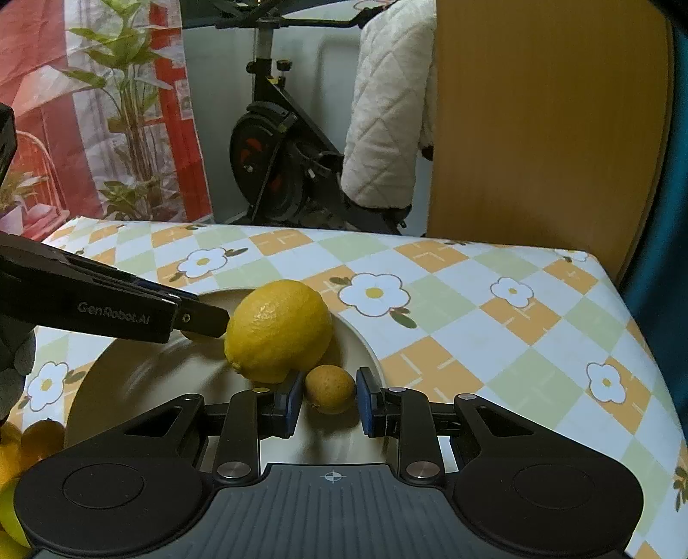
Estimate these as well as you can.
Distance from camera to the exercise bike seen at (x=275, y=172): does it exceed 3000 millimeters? no
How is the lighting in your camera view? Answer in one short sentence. The scene is evenly lit but a little dim, and the objects on the table are clear.
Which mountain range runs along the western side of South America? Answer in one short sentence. The Andes run along the western side of South America.
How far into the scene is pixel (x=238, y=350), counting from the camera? 163 millimeters or so.
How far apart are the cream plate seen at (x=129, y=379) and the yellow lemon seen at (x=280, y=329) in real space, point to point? approx 127 millimeters
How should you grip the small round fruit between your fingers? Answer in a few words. Gently, without squeezing hard
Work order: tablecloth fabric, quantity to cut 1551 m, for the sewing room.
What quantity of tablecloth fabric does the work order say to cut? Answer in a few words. 1551 m
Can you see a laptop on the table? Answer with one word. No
